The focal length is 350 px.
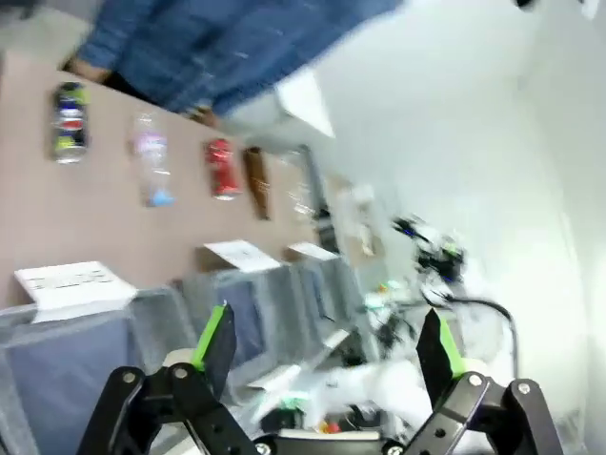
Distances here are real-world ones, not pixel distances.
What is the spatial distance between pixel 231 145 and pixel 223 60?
0.248m

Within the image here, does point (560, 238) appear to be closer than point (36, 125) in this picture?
No

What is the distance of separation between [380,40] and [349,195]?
3.919 feet

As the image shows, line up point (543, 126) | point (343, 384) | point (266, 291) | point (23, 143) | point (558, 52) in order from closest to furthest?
1. point (23, 143)
2. point (266, 291)
3. point (343, 384)
4. point (558, 52)
5. point (543, 126)

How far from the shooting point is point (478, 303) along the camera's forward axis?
0.926 metres

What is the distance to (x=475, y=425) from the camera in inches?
3.70

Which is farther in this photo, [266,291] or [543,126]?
[543,126]

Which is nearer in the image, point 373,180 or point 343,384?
point 343,384

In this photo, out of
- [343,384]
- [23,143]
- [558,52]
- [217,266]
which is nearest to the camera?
[23,143]

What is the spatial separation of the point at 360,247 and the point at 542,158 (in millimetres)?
2385

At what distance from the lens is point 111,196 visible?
1.597ft

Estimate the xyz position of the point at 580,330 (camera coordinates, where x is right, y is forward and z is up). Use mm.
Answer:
(2961, 2716, -1083)

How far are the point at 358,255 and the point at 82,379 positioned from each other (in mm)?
1993

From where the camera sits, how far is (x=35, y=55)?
1075 millimetres

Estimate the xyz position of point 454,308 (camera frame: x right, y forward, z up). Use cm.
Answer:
(46.3, 97.4, -24.7)

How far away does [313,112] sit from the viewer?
5.312ft

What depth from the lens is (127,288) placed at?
15.15 inches

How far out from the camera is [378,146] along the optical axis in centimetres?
376.9

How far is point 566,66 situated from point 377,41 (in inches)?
61.40

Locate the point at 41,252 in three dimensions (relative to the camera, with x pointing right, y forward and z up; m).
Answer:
(-0.337, 0.356, -0.030)

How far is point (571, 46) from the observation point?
5.710 feet

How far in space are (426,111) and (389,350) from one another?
2588mm

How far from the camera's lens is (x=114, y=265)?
0.463 metres
